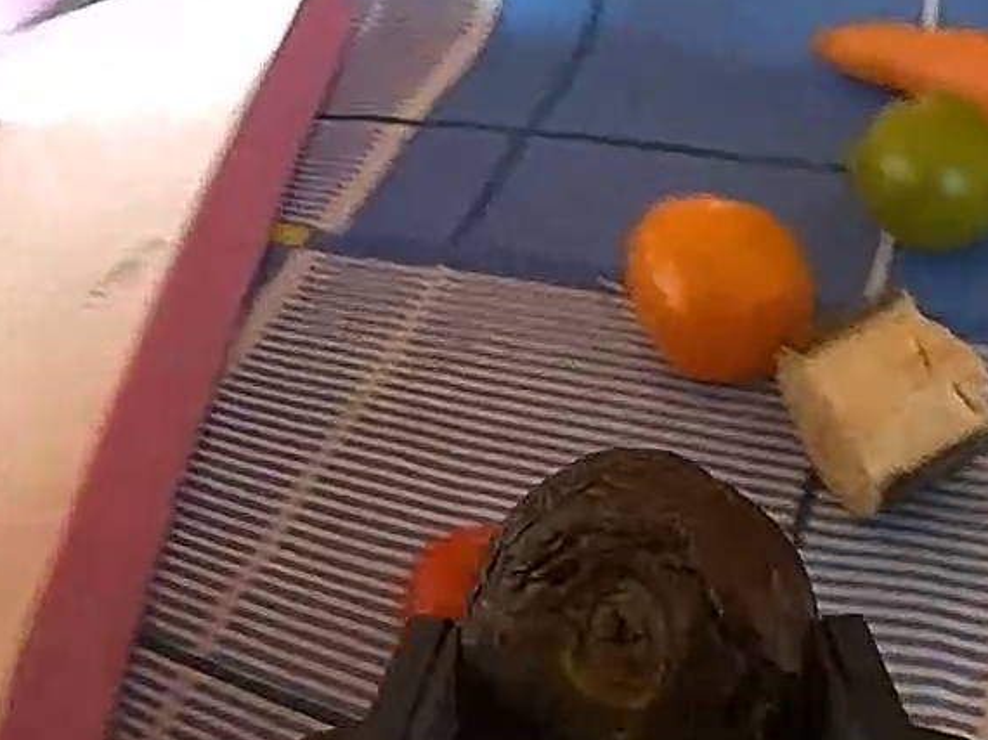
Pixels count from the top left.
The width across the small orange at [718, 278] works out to thirty-five millimetres.
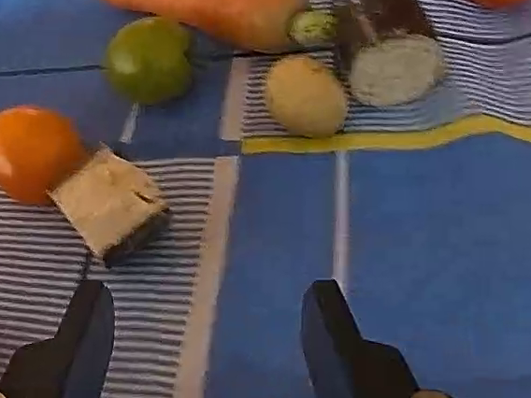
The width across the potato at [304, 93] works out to twenty-seven millimetres.
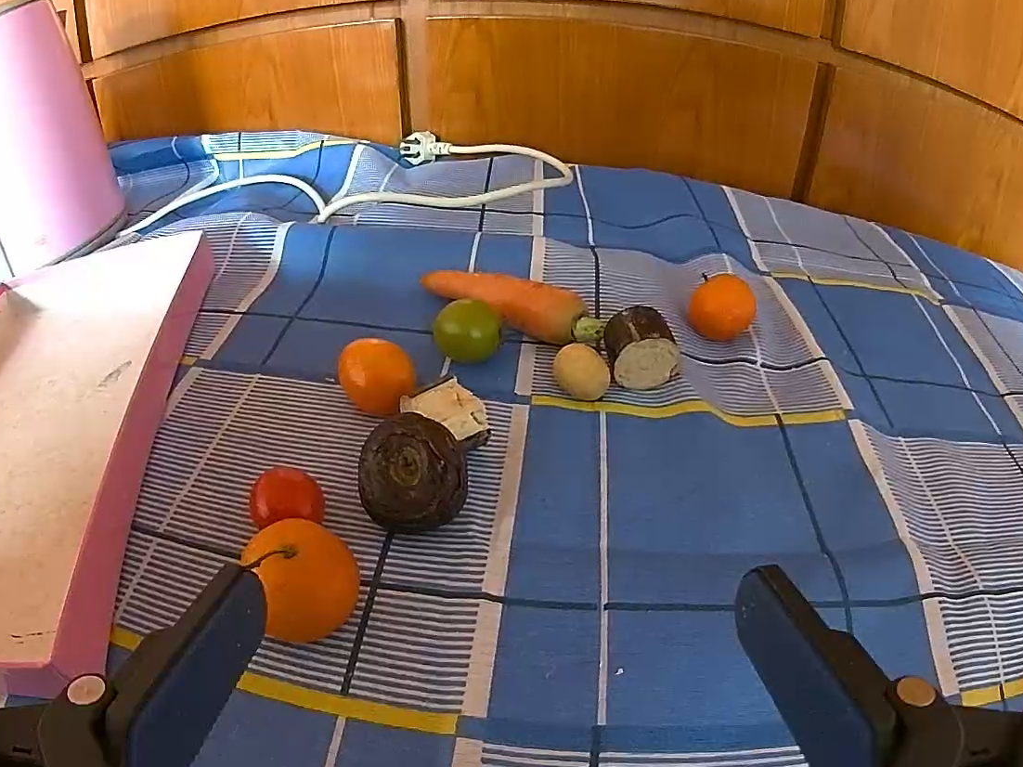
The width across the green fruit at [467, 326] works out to thirty-three millimetres.
